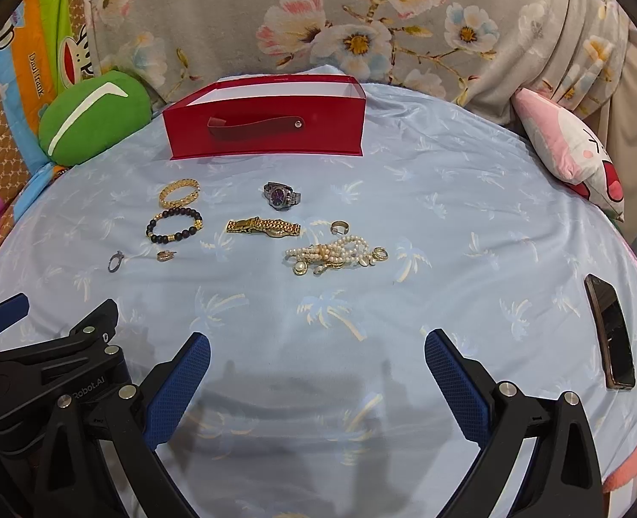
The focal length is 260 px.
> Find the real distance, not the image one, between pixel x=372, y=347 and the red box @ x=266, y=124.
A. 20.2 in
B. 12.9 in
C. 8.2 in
B.
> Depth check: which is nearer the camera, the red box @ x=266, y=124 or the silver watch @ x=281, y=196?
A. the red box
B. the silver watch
B.
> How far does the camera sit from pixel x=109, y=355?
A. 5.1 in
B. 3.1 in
B.
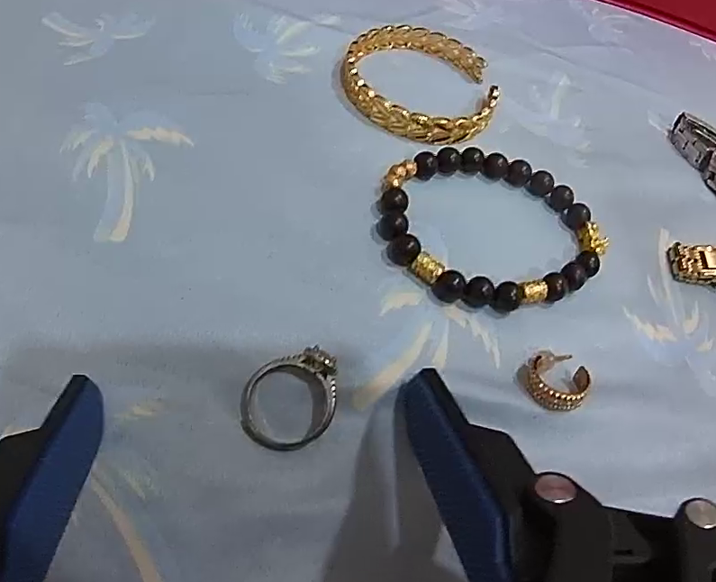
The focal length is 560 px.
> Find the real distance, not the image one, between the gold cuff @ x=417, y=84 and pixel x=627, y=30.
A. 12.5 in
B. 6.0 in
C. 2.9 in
B.
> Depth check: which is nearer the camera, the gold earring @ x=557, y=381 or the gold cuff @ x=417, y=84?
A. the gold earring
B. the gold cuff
A.
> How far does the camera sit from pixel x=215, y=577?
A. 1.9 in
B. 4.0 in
B.
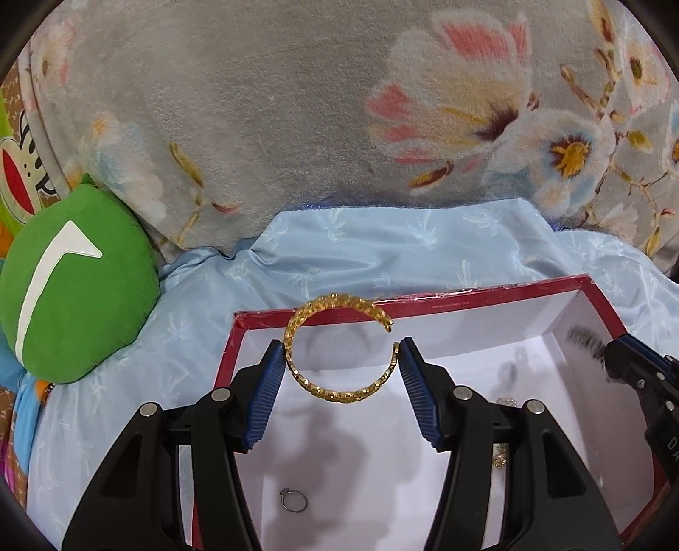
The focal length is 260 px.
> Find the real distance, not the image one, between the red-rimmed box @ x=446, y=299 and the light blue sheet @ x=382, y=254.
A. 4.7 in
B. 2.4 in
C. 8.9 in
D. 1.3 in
A.
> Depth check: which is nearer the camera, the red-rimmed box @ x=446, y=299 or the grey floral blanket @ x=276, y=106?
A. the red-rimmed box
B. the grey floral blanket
A.
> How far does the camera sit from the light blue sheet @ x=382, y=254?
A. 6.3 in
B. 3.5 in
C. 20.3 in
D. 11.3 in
D.
